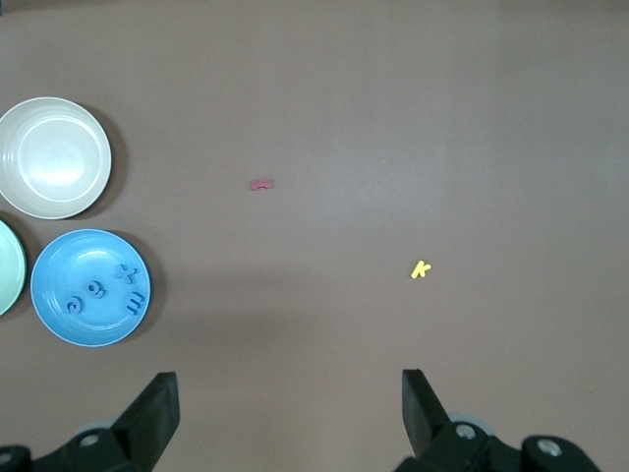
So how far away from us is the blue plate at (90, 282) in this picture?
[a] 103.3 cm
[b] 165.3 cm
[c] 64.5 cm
c
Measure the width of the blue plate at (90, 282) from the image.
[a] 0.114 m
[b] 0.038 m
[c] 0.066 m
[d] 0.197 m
d
